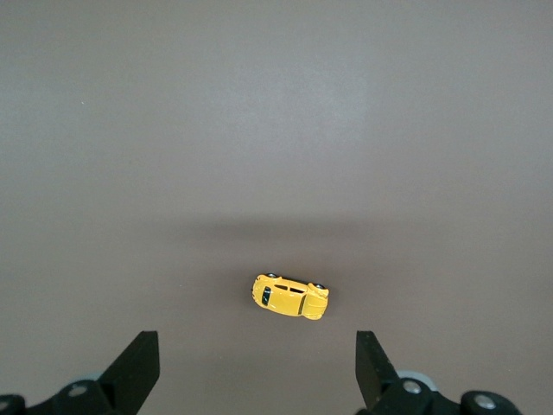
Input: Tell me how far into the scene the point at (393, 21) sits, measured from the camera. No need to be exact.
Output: 0.42m
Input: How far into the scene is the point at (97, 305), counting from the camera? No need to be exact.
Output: 0.49m
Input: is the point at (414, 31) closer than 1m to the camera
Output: Yes
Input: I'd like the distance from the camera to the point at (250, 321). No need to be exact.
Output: 0.49m
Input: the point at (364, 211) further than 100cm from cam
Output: No
